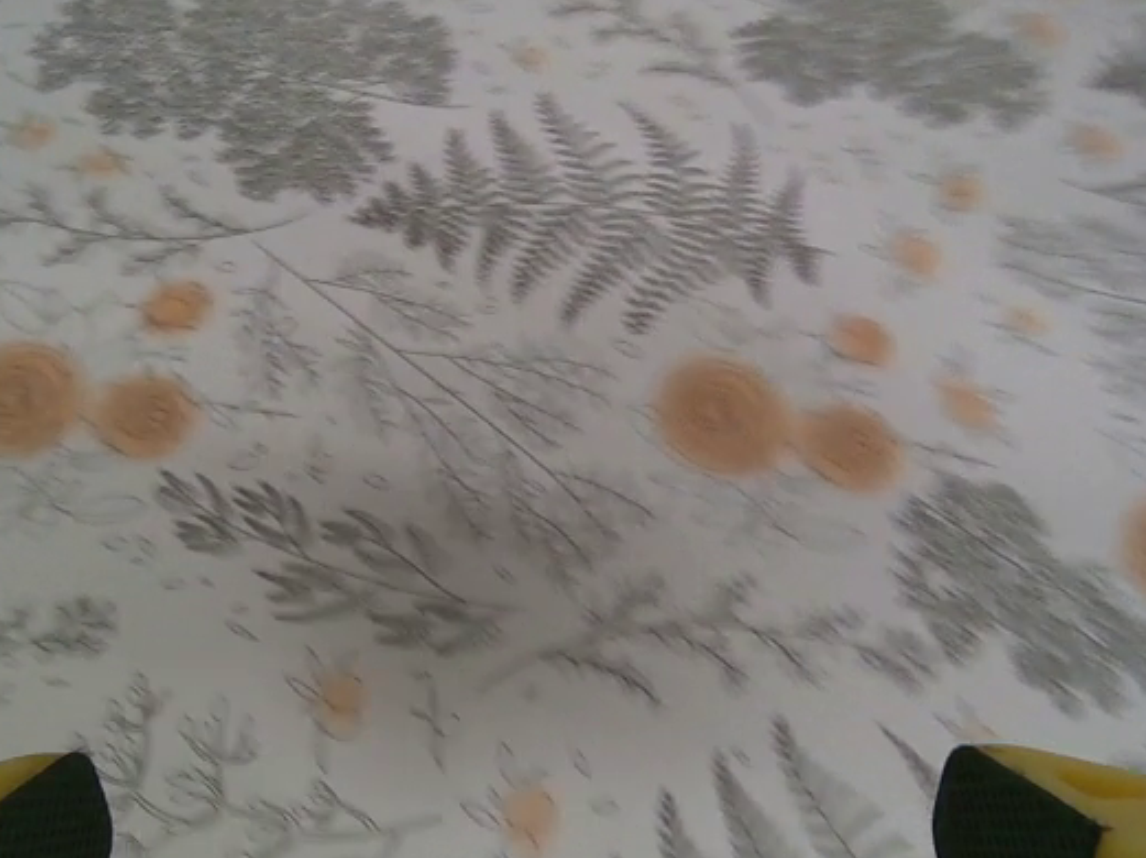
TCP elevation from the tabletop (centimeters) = 13.7
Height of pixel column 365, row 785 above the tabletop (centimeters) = 0.0
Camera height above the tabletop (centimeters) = 23.6
